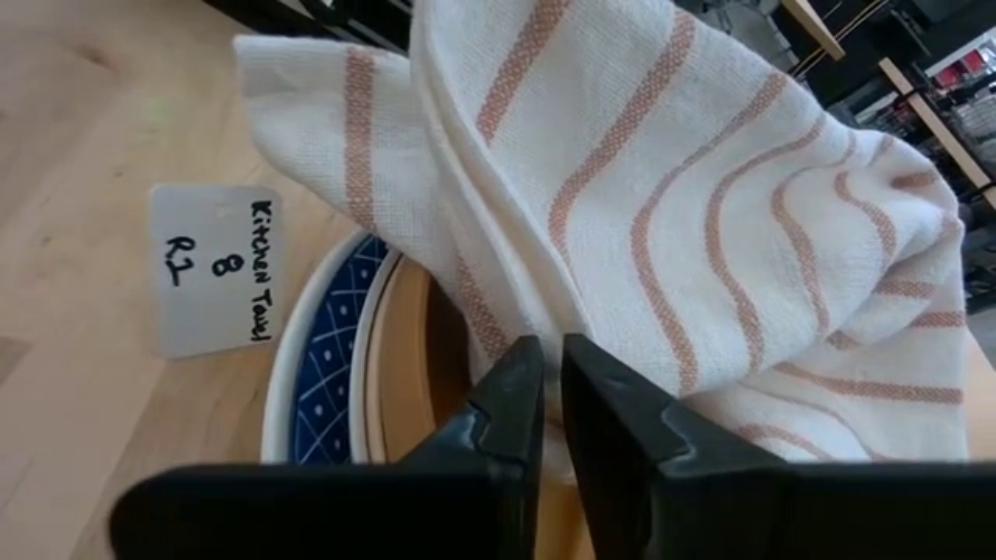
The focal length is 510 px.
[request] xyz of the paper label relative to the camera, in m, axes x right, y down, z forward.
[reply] [-0.083, -0.017, 0.147]
